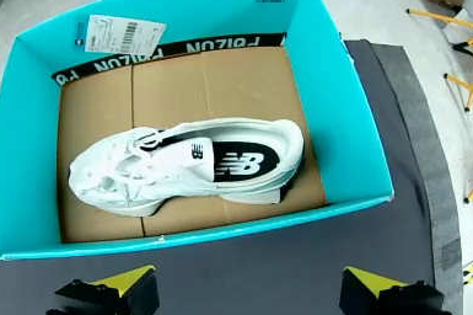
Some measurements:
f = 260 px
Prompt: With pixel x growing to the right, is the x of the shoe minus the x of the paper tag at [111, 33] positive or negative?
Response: Positive

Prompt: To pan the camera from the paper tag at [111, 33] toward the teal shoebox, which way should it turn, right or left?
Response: Right

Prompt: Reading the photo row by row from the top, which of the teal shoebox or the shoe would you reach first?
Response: The teal shoebox

